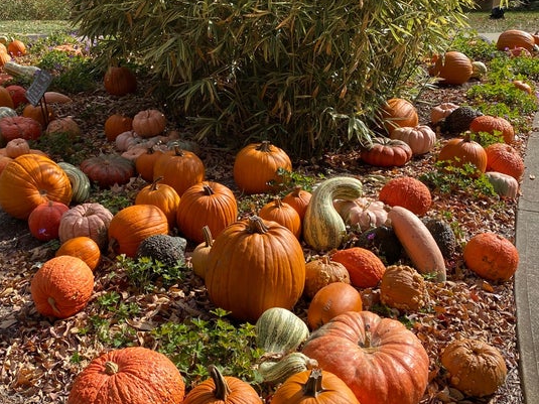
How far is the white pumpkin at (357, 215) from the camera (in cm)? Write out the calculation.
Edge pixels: (339, 214), (387, 209)
Actual size ≈ 31.8 cm
Size in the image = √((387 − 339)² + (214 − 209)²) = 48 px
Focal length ≈ 530 px
Distance = focal length × actual size ÷ size in the image = 530 × 31.8 ÷ 48 = 351.1 cm
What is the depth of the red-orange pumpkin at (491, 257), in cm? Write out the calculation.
Edge pixels: (463, 257), (519, 257)
Actual size ≈ 33.2 cm
Size in the image = 519 − 463 = 56 px
Distance = focal length × actual size ÷ size in the image = 530 × 33.2 ÷ 56 = 314.2 cm
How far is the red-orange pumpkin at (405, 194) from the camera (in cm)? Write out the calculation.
Edge pixels: (381, 189), (431, 206)
Actual size ≈ 36.9 cm
Size in the image = √((431 − 381)² + (206 − 189)²) = 53 px
Distance = focal length × actual size ÷ size in the image = 530 × 36.9 ÷ 53 = 369.0 cm
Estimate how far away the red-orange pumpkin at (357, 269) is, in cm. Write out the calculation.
Edge pixels: (347, 248), (377, 286)
Actual size ≈ 27.6 cm
Size in the image = √((377 − 347)² + (286 − 248)²) = 48 px
Distance = focal length × actual size ÷ size in the image = 530 × 27.6 ÷ 48 = 304.8 cm
